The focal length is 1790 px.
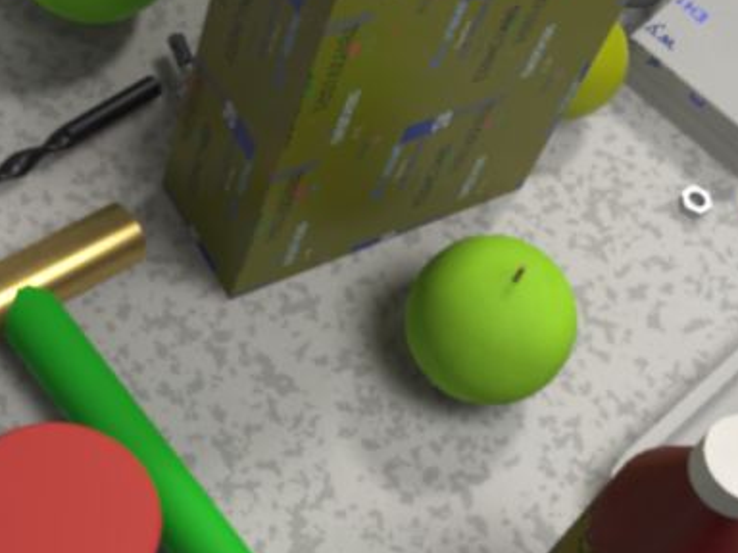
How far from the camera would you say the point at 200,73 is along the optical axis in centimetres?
68.7

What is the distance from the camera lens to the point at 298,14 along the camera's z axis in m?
0.602

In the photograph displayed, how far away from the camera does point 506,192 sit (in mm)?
801

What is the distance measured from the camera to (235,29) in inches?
25.50

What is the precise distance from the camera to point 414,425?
0.732 m

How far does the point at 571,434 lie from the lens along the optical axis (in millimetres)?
748
